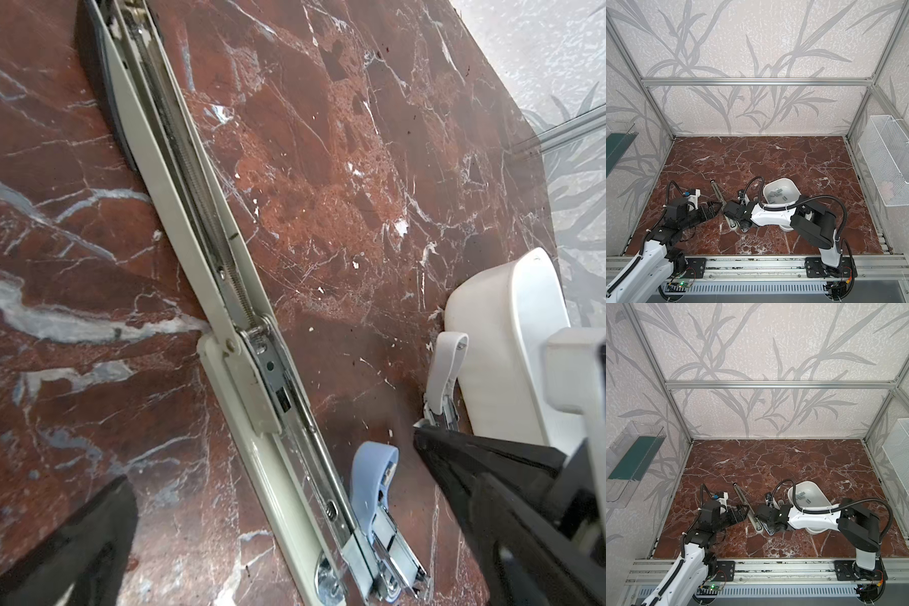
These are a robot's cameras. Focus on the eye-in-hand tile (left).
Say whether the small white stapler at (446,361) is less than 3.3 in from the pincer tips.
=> no
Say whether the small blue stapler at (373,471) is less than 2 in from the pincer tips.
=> no
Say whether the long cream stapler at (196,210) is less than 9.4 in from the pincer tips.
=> yes
